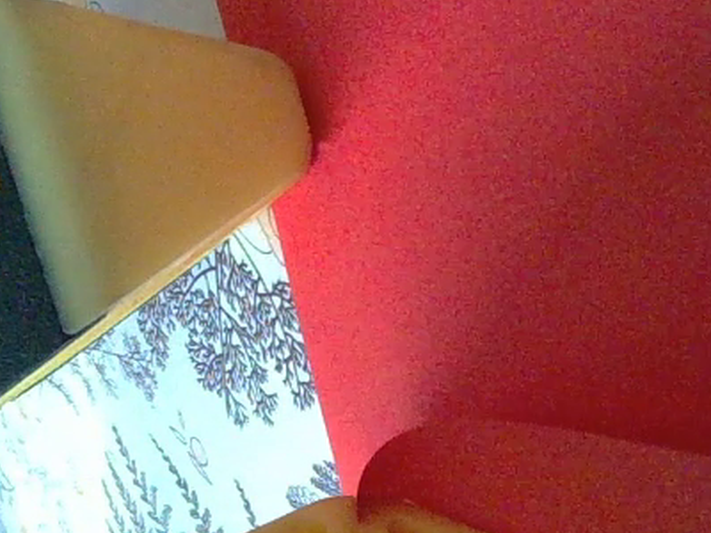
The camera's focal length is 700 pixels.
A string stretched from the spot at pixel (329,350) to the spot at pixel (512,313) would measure 4 cm.
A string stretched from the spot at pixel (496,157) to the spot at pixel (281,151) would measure 3 cm.
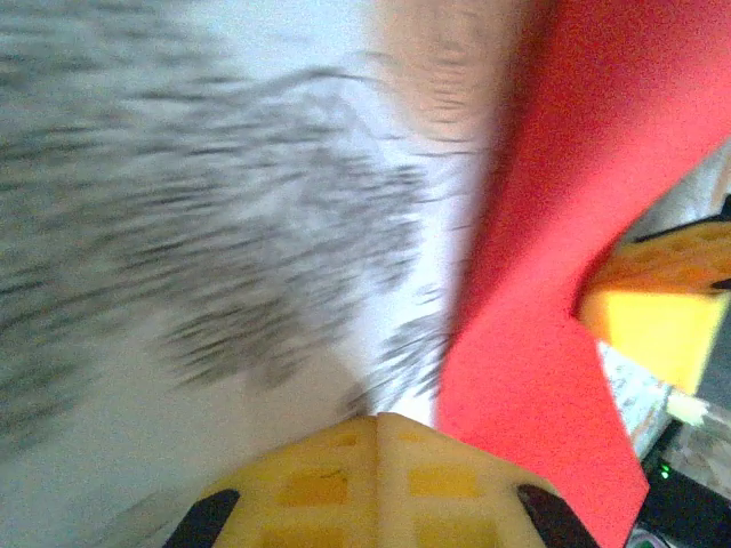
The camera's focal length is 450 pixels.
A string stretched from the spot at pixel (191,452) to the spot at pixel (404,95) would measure 6 cm.
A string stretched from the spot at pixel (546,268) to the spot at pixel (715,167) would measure 18 cm.
